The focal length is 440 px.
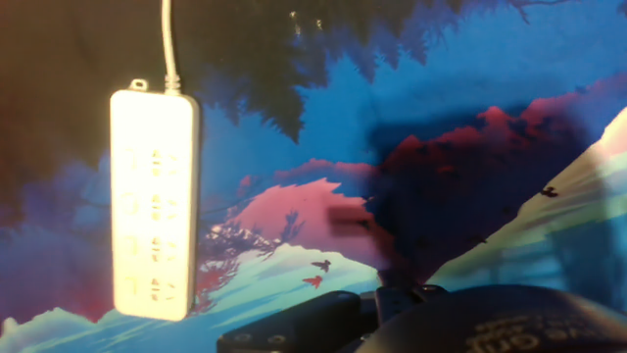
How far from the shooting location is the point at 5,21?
39.7cm

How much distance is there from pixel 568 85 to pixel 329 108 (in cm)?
21.3

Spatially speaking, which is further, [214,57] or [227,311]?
[227,311]

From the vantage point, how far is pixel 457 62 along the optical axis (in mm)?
393

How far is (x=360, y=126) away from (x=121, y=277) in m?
0.270

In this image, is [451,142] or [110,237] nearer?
[451,142]

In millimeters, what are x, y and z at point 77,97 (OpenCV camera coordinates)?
(-224, -75, 413)

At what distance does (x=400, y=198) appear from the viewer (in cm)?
42.6

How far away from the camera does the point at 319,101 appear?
1.331 feet

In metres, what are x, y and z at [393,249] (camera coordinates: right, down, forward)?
(0.073, 0.071, 0.439)

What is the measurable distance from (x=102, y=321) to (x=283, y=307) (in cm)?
19.6

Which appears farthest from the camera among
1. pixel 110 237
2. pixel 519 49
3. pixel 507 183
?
pixel 110 237

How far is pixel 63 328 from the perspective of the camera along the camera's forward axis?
480mm

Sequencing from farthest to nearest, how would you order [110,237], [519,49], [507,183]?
[110,237]
[507,183]
[519,49]

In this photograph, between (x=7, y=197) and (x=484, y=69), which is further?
(x=7, y=197)

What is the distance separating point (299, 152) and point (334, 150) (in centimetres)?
3.3

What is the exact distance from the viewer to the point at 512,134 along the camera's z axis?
0.407 meters

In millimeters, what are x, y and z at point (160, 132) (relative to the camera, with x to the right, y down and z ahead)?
(-140, -40, 390)

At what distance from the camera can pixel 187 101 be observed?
1.258 feet

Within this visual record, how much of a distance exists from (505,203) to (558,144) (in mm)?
71

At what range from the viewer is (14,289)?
46.9 centimetres

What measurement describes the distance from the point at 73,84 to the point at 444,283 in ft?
1.320

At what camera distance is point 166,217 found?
1.345 ft
